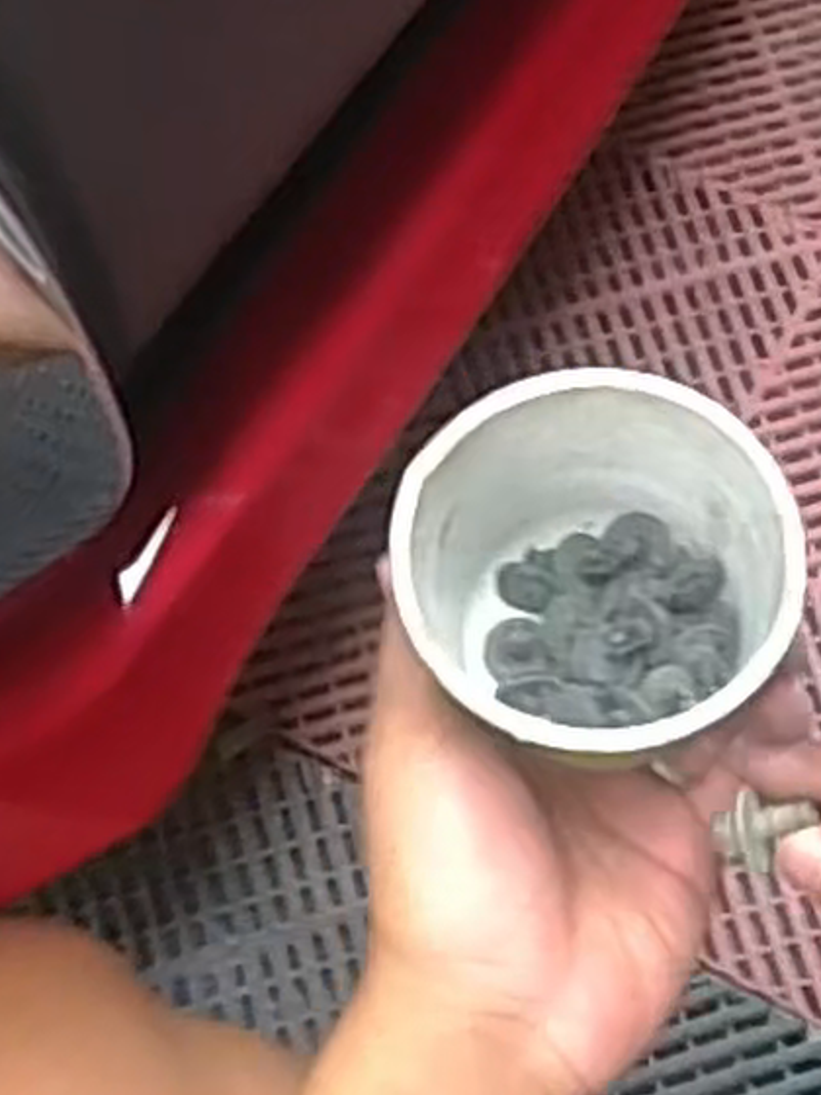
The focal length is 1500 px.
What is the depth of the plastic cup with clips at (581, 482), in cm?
38.6
